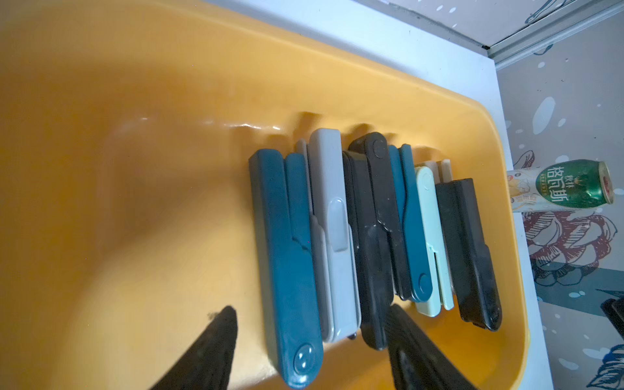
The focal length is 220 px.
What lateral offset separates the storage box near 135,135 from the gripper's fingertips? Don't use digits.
Left: four inches.
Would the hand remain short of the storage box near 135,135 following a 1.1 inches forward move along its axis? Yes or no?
Yes.
